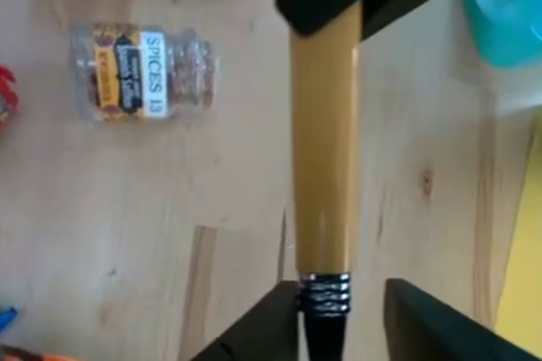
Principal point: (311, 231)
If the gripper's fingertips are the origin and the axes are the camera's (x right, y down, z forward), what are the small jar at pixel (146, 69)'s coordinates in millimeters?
(-76, -83, 76)
